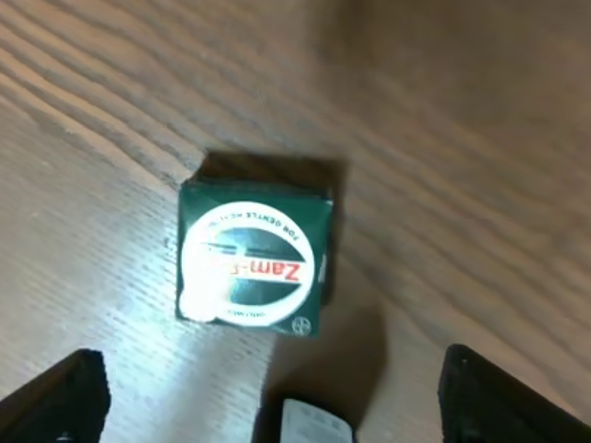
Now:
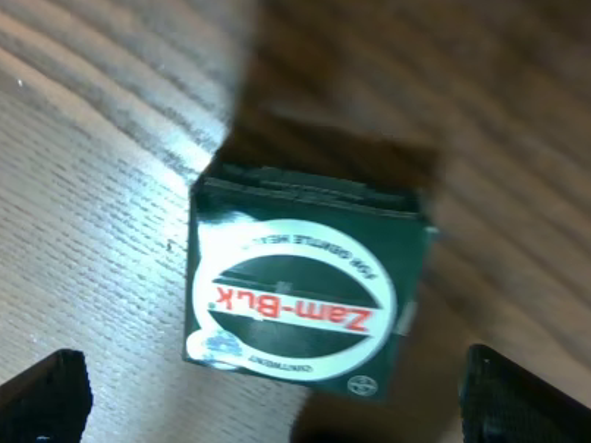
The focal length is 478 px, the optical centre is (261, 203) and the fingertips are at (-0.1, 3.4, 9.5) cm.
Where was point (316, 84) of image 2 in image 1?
[257, 123]
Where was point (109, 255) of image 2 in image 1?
[123, 253]
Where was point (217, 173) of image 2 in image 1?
[196, 179]
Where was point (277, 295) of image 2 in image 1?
[237, 257]
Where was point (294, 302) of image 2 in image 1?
[249, 262]
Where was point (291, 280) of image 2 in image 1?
[245, 245]
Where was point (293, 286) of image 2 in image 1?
[247, 249]
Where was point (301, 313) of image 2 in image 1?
[254, 269]
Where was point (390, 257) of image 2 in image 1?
[307, 223]
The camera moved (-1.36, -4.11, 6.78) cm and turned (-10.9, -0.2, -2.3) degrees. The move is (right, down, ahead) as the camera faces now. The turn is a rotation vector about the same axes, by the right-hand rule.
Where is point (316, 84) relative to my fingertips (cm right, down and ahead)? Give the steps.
Same point in image 1: (257, 123)
Lens distortion: small
With the camera's turn undone = (257, 123) rotated by (10.9, 0.2, 2.3) degrees = (264, 25)
Shift in y = 25 - 84 = -59 px
Pixels from centre = 25 - 203 = -178 px
Depth = (focal length * move down - pixels from centre * move ahead) / shift = (478 * (-4.11) - (-178) * 6.78) / (-59) = (-1964.58 - (-1206.84)) / (-59) = -757.74 / (-59) = 12.8 cm
Right of the camera = (x - centre x) * depth / focal length = (316 - 261) * 12.8 / 478 = 1.5 cm
Down from the camera = (y - centre y) * depth / focal length = (84 - 203) * 12.8 / 478 = -3.2 cm
Offset = (right, down, depth) - fingertips = (1.5, -3.2, 12.8) - (-0.1, 3.4, 9.5) = (1.6, -6.6, 3.3) cm
Between the fingers? no
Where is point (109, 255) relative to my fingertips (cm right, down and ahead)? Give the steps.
Same point in image 1: (123, 253)
Lens distortion: small
With the camera's turn undone = (123, 253) rotated by (10.9, 0.2, 2.3) degrees = (125, 156)
Shift in y = 156 - 255 = -99 px
Pixels from centre = 156 - 203 = -47 px
Depth = (focal length * move down - pixels from centre * move ahead) / shift = (478 * (-4.11) - (-47) * 6.78) / (-99) = (-1964.58 - (-318.66)) / (-99) = -1645.92 / (-99) = 16.6 cm
Right of the camera = (x - centre x) * depth / focal length = (109 - 261) * 16.6 / 478 = -5.3 cm
Down from the camera = (y - centre y) * depth / focal length = (255 - 203) * 16.6 / 478 = 1.8 cm
Offset = (right, down, depth) - fingertips = (-5.3, 1.8, 16.6) - (-0.1, 3.4, 9.5) = (-5.2, -1.6, 7.1) cm
Between the fingers? no
